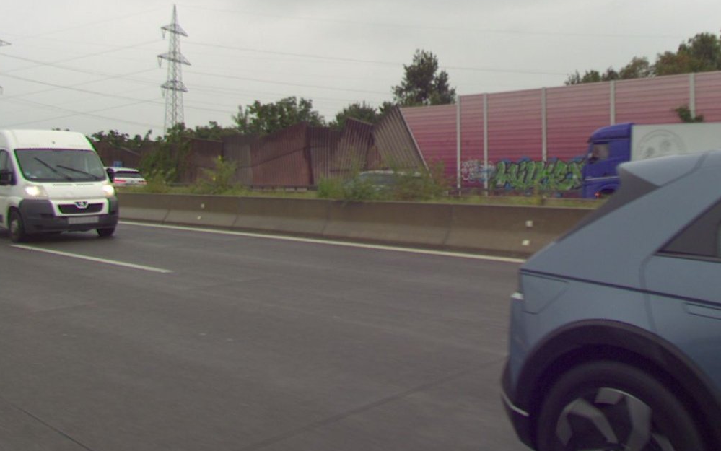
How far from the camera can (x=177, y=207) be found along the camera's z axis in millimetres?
20724

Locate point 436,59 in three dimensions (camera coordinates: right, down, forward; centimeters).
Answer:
(565, -1202, 5277)

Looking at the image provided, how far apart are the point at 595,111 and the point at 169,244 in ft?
80.1

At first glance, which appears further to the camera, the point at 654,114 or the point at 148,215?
the point at 654,114

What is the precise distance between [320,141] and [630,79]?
2149 cm

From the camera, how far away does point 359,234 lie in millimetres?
15006

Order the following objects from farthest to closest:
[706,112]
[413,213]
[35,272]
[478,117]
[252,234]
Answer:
[478,117], [706,112], [252,234], [413,213], [35,272]

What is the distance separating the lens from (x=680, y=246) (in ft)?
7.99

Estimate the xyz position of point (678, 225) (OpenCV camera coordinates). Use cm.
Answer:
(117, 0, 255)

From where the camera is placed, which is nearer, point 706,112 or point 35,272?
point 35,272

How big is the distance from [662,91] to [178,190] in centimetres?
2103

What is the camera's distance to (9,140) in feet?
64.1

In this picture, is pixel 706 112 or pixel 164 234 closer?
pixel 164 234

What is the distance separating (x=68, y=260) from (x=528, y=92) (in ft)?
93.3

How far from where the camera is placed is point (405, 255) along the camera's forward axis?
12679 mm

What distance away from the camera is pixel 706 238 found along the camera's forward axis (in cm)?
245

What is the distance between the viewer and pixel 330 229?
15670 mm

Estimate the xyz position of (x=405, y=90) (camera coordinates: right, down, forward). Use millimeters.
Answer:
(3386, -9820, 53286)

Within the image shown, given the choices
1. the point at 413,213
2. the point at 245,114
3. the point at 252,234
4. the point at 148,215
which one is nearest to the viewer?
the point at 413,213

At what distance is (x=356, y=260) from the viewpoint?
11953mm

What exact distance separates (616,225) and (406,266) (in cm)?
730

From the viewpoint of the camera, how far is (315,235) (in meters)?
15.9

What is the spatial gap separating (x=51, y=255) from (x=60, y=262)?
0.86 meters
